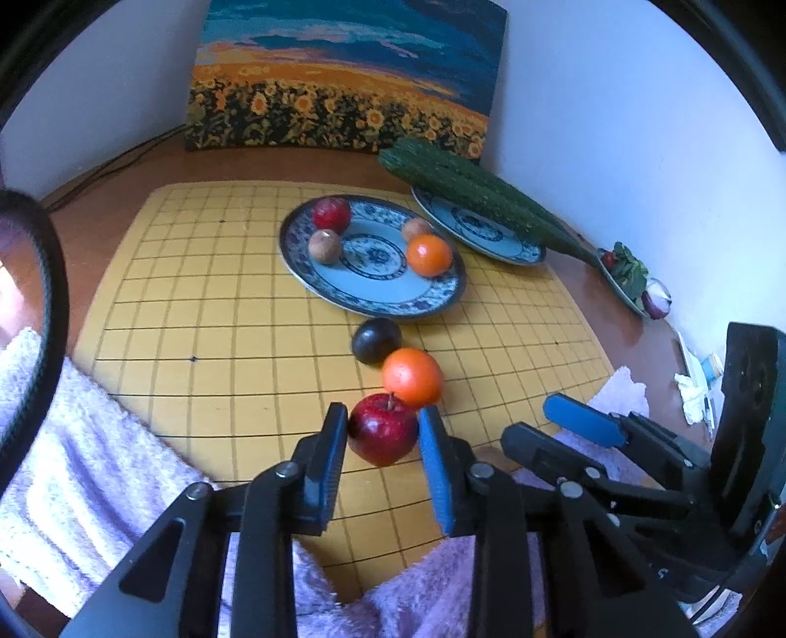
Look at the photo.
> How far is the brown fruit at x=323, y=244 from me, looking through this camera?
a: 4.6 inches
b: 1.6 inches
c: 7.6 inches
d: 2.7 inches
c
> Between the fruit plate at x=372, y=280 and the dark fruit at x=378, y=337, which is nearer the lens?
a: the fruit plate
b: the dark fruit
b
> How wide must the gripper open to fit around the red apple at x=383, y=426?
a: 0.6 inches
b: 1.2 inches
b
> How far from the camera would you say the red apple at x=383, y=426 is?
a: 0.6 inches
b: 1.2 inches
c: 4.6 inches
d: 2.3 inches
c
